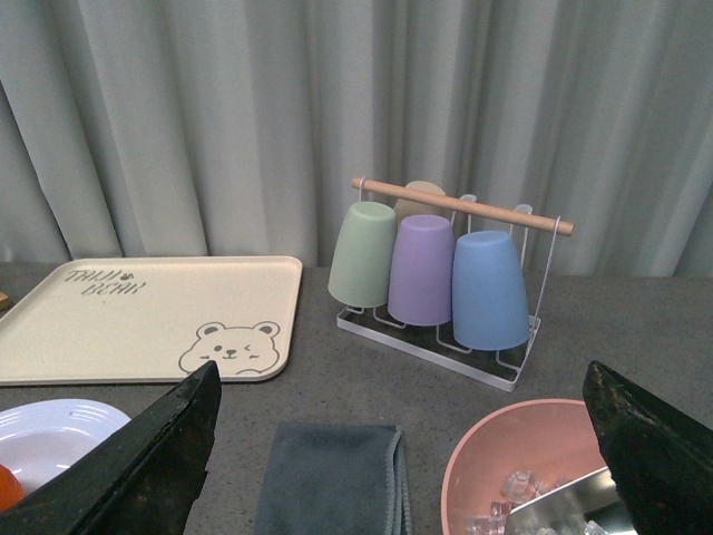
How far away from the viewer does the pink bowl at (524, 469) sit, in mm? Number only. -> 345
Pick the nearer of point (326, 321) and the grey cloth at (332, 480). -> grey cloth at (332, 480)
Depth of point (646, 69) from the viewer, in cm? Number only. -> 56.2
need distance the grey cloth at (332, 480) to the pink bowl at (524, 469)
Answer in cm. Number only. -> 15.5
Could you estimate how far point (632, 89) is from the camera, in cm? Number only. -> 57.4
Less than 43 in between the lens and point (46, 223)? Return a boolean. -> True
